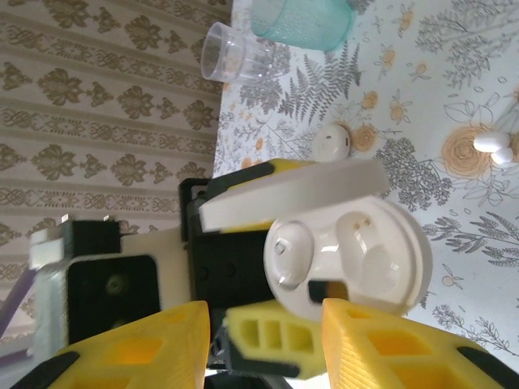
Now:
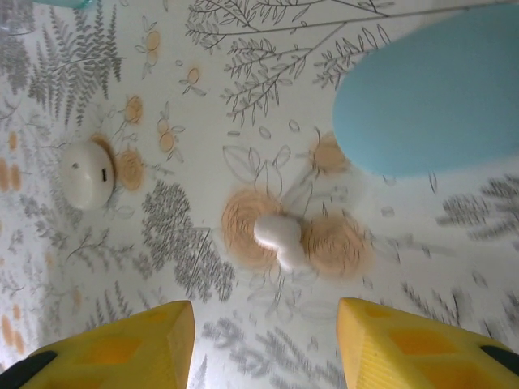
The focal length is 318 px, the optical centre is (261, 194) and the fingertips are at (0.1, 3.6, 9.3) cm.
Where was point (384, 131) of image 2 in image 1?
out of view
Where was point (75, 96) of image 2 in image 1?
[319, 103]
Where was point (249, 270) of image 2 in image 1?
[464, 178]
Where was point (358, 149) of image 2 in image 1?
out of view
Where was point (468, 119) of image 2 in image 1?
out of view
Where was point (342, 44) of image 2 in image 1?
out of view
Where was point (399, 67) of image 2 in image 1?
out of view
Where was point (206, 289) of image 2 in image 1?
[426, 201]
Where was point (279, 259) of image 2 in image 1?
[492, 160]
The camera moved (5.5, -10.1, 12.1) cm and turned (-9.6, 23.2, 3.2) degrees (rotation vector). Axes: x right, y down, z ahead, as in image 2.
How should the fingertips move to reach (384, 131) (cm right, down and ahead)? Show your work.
Match in image 1: out of view, so can't triangulate
Depth ~ 9.4 cm
Right of the camera = (x - centre x) * depth / focal length = (384 - 261) * 9.4 / 318 = 3.6 cm
Down from the camera = (y - centre y) * depth / focal length = (131 - 194) * 9.4 / 318 = -1.9 cm
From the fingertips = (right, down, depth) - fingertips = (3.6, -1.9, 9.4) - (0.1, 3.6, 9.3) = (3.5, -5.5, 0.1) cm
Would closing now pinch that exact spot? no
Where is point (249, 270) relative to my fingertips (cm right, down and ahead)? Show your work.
Match in image 1: (464, 178)
Lens distortion: small
Corrected for the turn = (464, 178) rotated by (9.6, -23.2, -3.2) degrees = (313, 123)
Shift in y = 123 - 270 = -147 px
Pixels from centre = 123 - 194 = -71 px
Depth = (focal length * move down - pixels from centre * move ahead) / shift = (318 * (-10.1) - (-71) * 12.1) / (-147) = (-3211.8 - (-859.1)) / (-147) = -2352.7 / (-147) = 16.0 cm
Right of the camera = (x - centre x) * depth / focal length = (249 - 261) * 16.0 / 318 = -0.6 cm
Down from the camera = (y - centre y) * depth / focal length = (270 - 194) * 16.0 / 318 = 3.8 cm
From the fingertips = (right, down, depth) - fingertips = (-0.6, 3.8, 16.0) - (0.1, 3.6, 9.3) = (-0.7, 0.2, 6.7) cm
Would closing now pinch that exact spot? no
